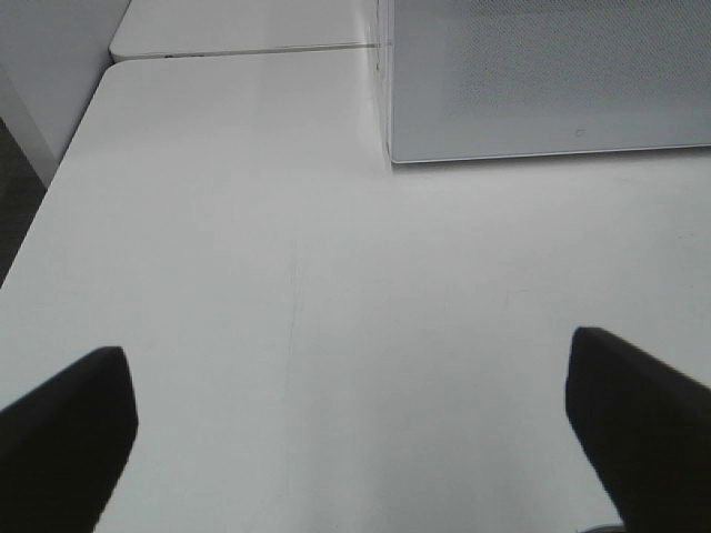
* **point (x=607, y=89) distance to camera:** 48 centimeters
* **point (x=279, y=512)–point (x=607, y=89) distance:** 43 centimeters
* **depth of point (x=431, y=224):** 50 centimeters
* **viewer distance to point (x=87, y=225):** 52 centimeters
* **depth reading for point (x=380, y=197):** 52 centimeters
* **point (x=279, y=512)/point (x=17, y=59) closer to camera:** point (x=279, y=512)
